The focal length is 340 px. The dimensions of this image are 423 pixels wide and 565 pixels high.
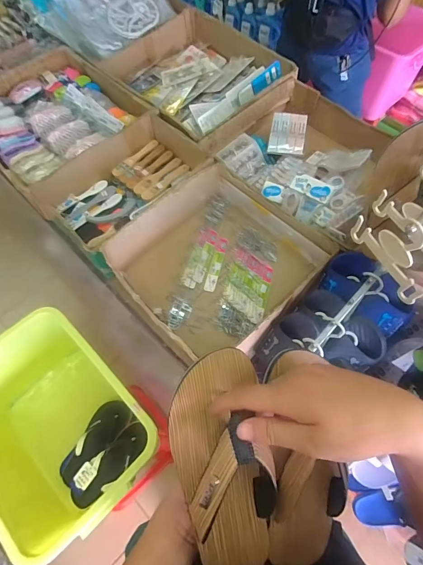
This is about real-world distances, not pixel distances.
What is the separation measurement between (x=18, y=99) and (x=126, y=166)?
20.88 inches

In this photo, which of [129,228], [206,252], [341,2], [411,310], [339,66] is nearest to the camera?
[411,310]

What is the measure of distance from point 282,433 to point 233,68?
1.32 metres

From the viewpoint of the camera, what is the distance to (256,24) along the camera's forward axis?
92.94 inches

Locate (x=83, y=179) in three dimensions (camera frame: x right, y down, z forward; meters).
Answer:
(-0.399, -0.322, 1.072)

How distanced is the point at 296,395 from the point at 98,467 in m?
0.85

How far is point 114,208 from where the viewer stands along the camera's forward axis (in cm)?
106.2

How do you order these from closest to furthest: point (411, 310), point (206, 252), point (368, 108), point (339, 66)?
point (411, 310) → point (206, 252) → point (339, 66) → point (368, 108)

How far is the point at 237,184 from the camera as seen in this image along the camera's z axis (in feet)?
3.25

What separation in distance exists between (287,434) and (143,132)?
106.6 cm

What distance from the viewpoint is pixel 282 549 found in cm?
38.7

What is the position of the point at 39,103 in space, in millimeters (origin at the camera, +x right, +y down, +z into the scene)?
(-650, -676, 1296)

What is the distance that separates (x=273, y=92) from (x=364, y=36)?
433 millimetres

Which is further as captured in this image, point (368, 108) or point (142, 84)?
point (368, 108)

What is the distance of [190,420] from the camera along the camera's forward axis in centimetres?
34.5

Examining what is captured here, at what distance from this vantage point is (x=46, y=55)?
1301mm

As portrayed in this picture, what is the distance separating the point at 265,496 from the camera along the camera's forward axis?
37.1 centimetres

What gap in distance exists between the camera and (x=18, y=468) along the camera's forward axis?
3.363 ft

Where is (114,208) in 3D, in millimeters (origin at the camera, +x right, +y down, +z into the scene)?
(-301, -228, 1063)

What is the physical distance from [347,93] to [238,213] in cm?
79.3

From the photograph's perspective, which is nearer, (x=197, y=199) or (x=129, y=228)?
(x=129, y=228)

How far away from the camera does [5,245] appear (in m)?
2.03

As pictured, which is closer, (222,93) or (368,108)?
(222,93)
